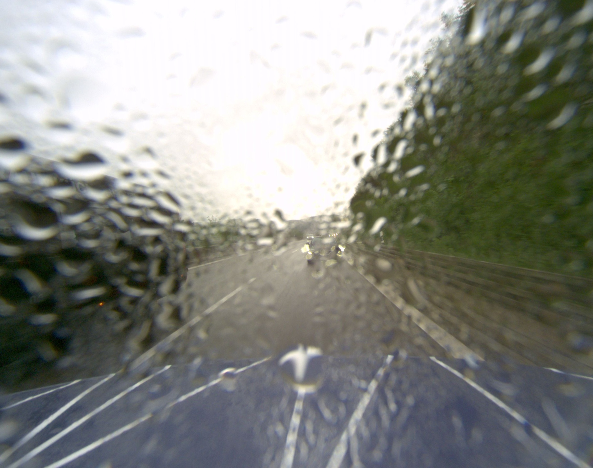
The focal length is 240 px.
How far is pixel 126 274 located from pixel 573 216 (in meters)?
7.86

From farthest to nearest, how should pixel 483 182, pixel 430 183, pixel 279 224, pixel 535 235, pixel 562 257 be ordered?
1. pixel 279 224
2. pixel 430 183
3. pixel 483 182
4. pixel 535 235
5. pixel 562 257

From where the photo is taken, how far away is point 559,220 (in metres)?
4.64

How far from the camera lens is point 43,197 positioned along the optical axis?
3.06m

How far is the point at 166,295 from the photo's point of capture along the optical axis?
4.98 metres

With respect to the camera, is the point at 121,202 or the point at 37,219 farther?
the point at 121,202

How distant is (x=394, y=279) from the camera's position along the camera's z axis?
7592 mm

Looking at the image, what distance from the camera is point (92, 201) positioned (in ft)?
12.3

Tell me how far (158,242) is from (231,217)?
37341 mm

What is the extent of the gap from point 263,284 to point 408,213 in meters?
10.5

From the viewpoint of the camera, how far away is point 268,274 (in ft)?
33.2

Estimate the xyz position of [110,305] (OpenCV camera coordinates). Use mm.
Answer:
(-2735, 1070, 3708)

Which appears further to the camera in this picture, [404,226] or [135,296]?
[404,226]

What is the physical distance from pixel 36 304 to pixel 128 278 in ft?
4.01

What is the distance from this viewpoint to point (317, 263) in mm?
11810

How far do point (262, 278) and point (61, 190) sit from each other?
6778 millimetres

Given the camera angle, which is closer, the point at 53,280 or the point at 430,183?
the point at 53,280

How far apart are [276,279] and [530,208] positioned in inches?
308

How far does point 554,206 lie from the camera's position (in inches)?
187

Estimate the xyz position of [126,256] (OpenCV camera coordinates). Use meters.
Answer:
(-2.79, 0.37, 4.13)

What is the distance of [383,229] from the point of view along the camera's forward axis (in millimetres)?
16640

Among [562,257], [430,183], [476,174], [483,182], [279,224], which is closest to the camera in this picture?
[562,257]

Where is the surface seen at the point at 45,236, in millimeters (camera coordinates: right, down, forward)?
(-2938, 36, 3008)
